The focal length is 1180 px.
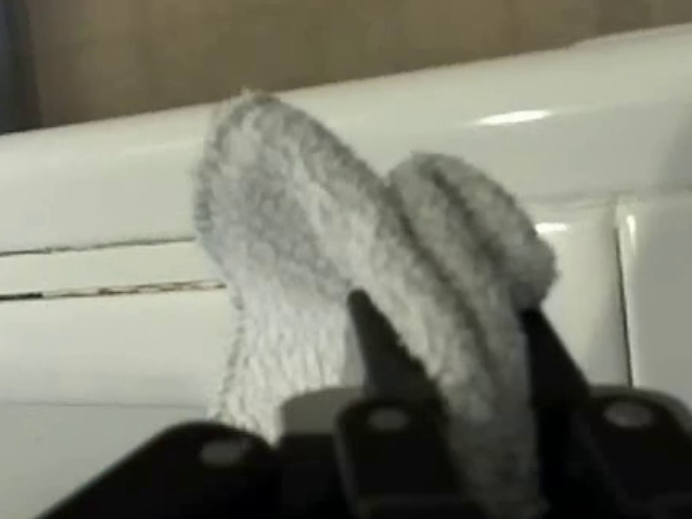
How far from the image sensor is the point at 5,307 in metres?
0.420

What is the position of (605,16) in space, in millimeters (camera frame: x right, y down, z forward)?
(286, -271, 1341)

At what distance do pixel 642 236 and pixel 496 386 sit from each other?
199 mm

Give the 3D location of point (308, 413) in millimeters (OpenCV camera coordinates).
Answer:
(-5, 18, 142)

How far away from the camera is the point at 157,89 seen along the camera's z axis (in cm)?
156.8

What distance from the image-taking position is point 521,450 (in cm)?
14.3

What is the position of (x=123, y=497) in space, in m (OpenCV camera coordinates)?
(-0.021, 0.023, 0.111)

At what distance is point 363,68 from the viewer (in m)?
1.455

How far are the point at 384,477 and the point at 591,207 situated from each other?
23.1 centimetres

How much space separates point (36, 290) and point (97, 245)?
0.032m

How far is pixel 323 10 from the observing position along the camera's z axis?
1468 millimetres

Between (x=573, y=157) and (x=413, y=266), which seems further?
(x=573, y=157)

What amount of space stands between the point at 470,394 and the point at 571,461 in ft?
0.050

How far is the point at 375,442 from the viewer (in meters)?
0.125

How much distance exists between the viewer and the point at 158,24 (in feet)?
5.114

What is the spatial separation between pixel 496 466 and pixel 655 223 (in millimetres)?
202

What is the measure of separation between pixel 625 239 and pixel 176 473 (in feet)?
0.780

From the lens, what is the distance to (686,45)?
1.055 feet

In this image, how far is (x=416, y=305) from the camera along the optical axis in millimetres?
152
